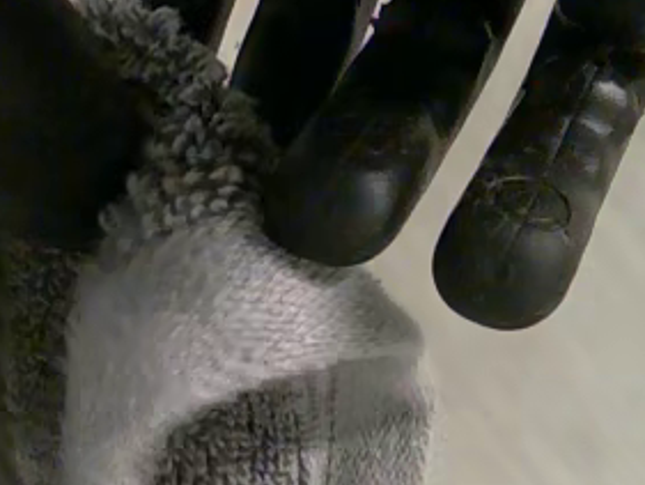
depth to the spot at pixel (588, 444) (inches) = 22
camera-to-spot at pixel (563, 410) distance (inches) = 23
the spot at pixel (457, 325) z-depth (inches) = 24
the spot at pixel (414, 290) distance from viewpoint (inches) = 24
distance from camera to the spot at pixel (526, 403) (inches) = 23
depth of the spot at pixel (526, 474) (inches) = 23
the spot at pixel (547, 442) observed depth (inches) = 23
